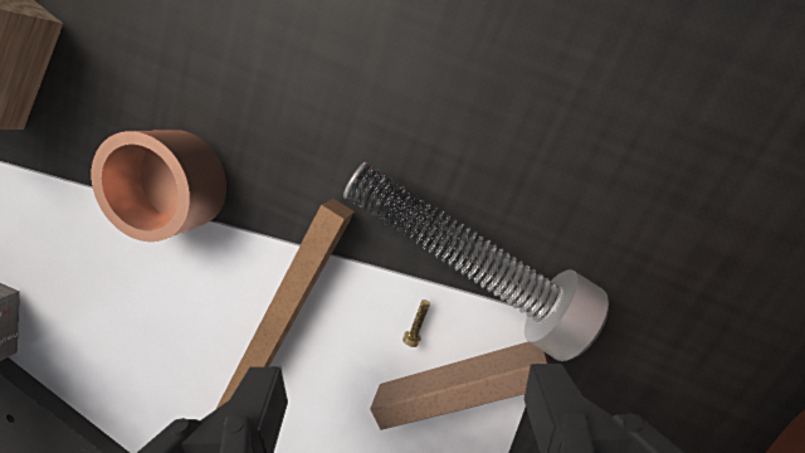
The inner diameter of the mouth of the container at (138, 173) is 3.4 cm.
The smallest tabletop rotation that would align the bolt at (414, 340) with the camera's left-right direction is 72 deg.
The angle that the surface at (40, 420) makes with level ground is 0 deg.
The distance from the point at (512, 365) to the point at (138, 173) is 17.7 cm.
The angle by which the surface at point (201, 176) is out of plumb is 0 deg.
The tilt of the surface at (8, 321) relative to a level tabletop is 90 deg.
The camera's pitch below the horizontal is 72 deg.
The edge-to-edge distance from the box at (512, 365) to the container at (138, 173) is 10.6 cm.
